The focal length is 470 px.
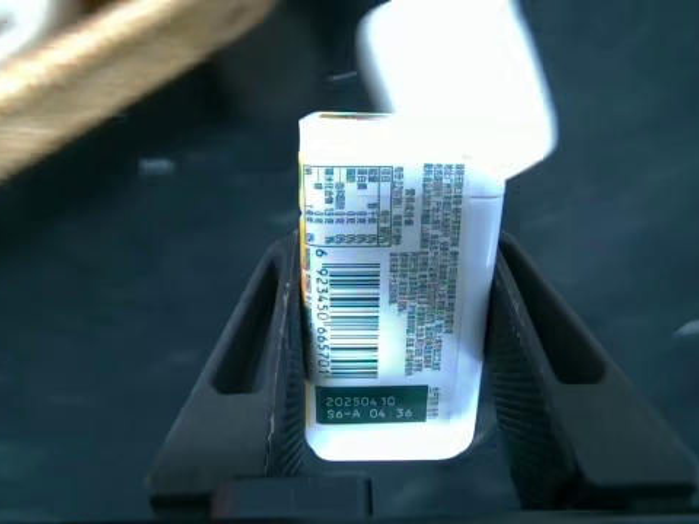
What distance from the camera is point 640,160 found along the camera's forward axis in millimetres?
255

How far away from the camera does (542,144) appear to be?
0.211 m

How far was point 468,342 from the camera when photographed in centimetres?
10.3

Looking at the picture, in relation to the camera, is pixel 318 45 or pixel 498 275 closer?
pixel 498 275

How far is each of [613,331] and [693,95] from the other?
13.9 cm

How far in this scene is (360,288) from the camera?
3.84 inches

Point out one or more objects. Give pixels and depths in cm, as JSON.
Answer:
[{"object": "small white box", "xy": [392, 291], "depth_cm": 9.8}]

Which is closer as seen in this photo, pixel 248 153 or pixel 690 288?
pixel 248 153

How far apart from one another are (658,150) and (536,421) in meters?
0.245

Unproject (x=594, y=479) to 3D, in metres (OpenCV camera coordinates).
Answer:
(0.032, 0.029, 0.062)

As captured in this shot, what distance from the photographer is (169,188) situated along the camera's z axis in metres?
0.187

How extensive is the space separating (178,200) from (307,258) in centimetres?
11.3

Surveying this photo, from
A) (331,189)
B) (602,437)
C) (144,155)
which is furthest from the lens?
(144,155)

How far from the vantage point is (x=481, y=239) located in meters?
0.096

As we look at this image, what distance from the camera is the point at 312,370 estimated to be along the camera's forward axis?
0.103 m

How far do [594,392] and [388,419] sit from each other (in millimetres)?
47

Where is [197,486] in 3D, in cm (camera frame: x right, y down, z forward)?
(-2.0, 3.0, 6.2)

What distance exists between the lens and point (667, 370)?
0.282 meters
